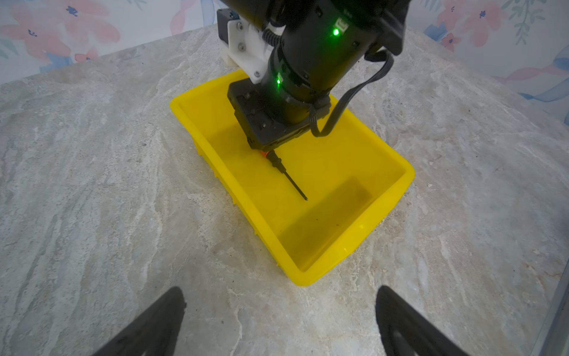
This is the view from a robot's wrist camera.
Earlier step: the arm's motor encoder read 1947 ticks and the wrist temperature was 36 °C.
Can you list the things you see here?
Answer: Yellow bin, screwdriver-like tool, black robot arm, dark gripper fingers, marbled surface, floral backdrop
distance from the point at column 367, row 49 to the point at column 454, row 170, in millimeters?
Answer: It's about 306 mm.
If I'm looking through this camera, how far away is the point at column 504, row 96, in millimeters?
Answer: Somewhere near 430 mm.
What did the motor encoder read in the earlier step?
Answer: 1947 ticks
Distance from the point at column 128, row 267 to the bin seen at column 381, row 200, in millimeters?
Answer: Roughly 280 mm.
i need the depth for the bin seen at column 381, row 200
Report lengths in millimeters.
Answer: Looks like 201 mm.
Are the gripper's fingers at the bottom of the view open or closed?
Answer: The gripper looks open, with a wide gap between its two dark fingers.
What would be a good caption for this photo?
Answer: A black robot arm reaches into a yellow bin holding a screwdriver-like tool on a grey marbled surface.
